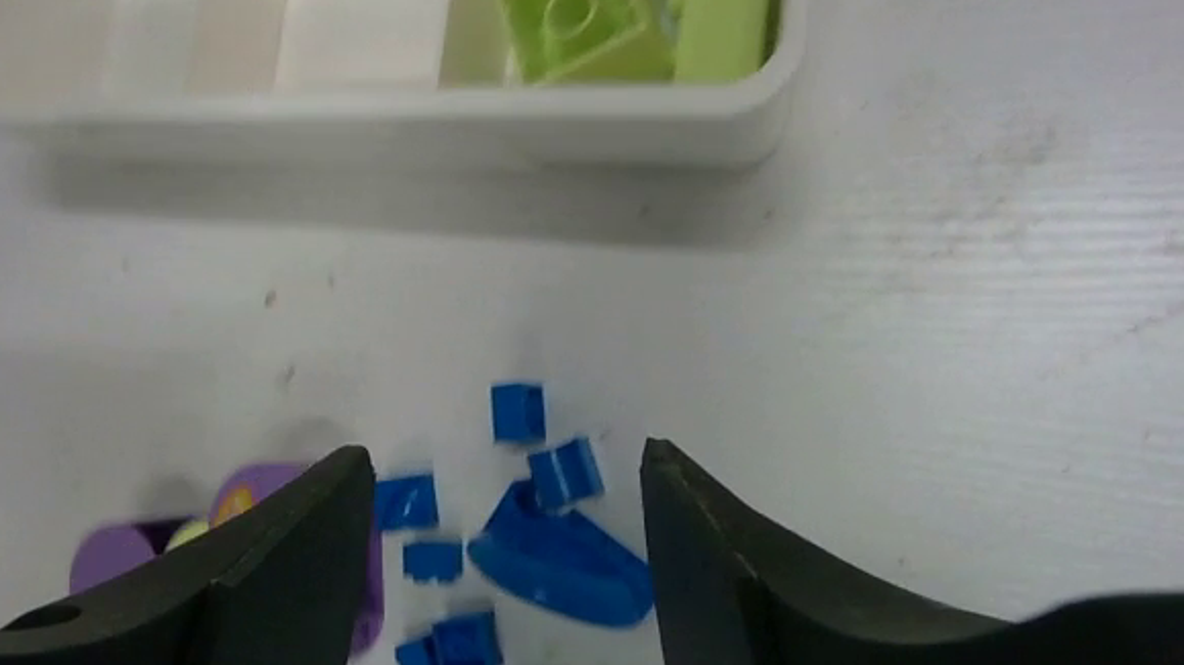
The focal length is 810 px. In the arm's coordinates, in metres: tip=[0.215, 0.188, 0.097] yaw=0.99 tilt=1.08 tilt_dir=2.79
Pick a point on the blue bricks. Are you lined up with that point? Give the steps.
Blue bricks: pixel (561, 565)
Spot straight below the gripper: (627, 467)
Offset right in the picture ≈ -0.011 m
Offset up in the picture ≈ -0.024 m
Picture right, in the arm's axes = (cos(yaw), sin(yaw)) = (cos(0.99), sin(0.99)) = (0.549, 0.836)
Picture up, in the arm's axes = (-sin(yaw), cos(yaw)) = (-0.836, 0.549)
Move = offset right × picture right + offset up × picture up = -0.011 × (0.549, 0.836) + (-0.024) × (-0.836, 0.549) = (0.014, -0.022) m
Goal = tip + move = (0.215, 0.188) + (0.014, -0.022) = (0.229, 0.166) m
Length of the move = √(0.014² + (-0.022)²) = 0.026 m
Lined up (within 0.02 m)? 0.026 ≥ 0.02, so no
